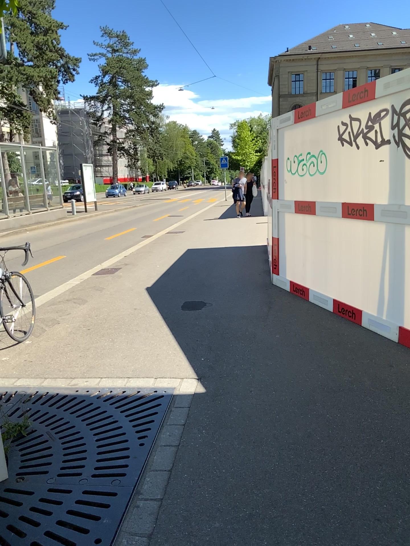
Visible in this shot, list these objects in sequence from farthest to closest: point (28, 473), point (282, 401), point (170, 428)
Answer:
point (282, 401)
point (170, 428)
point (28, 473)

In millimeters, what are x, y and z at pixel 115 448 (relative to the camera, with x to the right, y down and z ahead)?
(-502, 981, 2527)

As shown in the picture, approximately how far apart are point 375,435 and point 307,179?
123 inches

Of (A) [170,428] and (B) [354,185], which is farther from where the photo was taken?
(B) [354,185]

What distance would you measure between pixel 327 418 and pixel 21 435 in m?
1.79

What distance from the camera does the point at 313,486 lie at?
209 cm

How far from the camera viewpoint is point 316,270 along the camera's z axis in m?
5.00

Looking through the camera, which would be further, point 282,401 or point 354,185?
point 354,185

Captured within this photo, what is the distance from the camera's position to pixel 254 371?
339cm

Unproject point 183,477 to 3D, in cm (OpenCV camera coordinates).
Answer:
(-11, 101, 222)

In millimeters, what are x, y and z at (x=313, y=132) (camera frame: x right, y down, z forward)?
(1113, -1435, 4691)

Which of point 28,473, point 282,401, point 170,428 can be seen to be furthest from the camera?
point 282,401

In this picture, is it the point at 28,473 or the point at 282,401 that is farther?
the point at 282,401

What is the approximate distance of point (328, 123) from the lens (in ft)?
14.5

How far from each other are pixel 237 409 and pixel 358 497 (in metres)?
0.97

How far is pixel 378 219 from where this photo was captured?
386cm

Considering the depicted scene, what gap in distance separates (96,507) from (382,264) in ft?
9.63

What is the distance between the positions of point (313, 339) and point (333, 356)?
43 centimetres

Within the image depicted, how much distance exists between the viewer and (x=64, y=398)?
3148 millimetres

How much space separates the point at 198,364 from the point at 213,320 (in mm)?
1136

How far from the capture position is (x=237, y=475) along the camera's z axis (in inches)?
86.7

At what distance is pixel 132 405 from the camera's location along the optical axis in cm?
302

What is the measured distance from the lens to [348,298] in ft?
14.7
